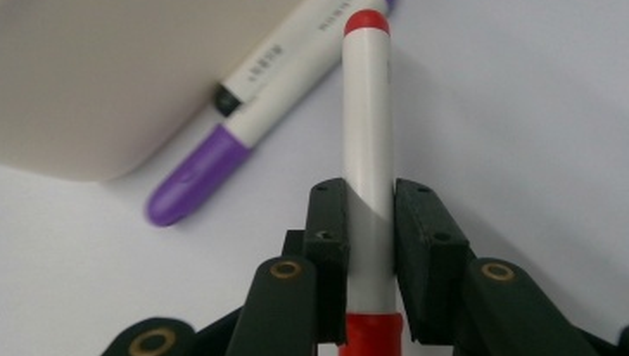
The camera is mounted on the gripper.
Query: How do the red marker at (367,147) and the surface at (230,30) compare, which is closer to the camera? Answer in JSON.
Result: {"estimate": "red marker at (367,147)"}
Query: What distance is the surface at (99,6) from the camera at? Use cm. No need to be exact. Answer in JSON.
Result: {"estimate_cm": 10}
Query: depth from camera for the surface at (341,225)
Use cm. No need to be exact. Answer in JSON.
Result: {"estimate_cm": 8}
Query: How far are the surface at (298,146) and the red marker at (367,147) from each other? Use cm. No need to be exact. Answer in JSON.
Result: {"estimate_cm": 5}
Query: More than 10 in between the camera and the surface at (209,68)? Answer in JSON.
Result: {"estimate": false}
